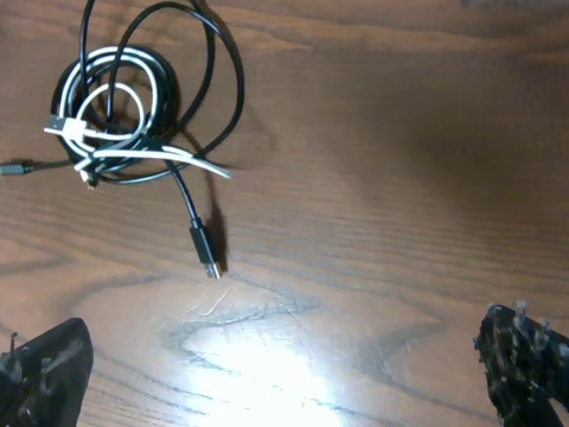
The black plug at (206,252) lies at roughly 26.7 cm from the camera.
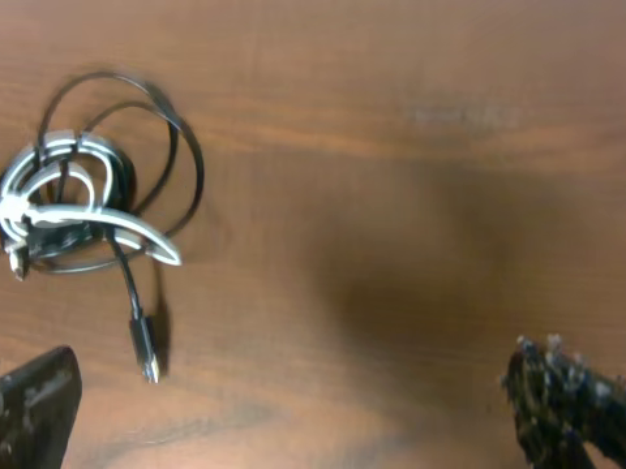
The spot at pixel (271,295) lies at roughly 27.1 cm from the camera.
